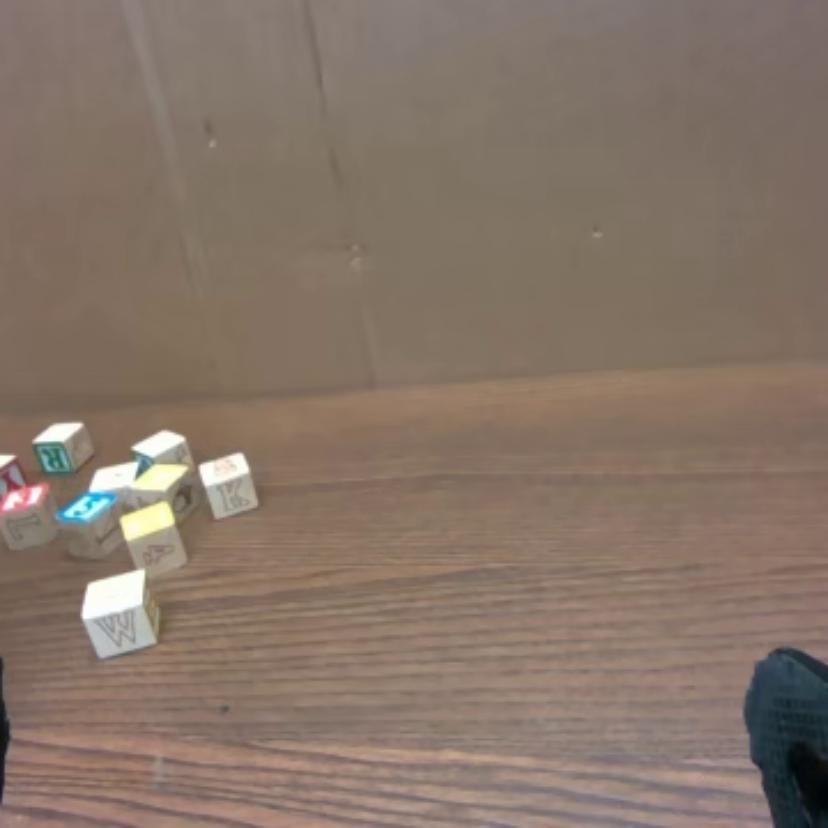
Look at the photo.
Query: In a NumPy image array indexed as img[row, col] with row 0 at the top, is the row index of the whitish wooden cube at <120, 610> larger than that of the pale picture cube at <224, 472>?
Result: Yes.
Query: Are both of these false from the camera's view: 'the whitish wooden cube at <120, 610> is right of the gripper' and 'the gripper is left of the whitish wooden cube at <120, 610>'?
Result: Yes.
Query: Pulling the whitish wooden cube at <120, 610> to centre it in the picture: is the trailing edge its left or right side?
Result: Left.
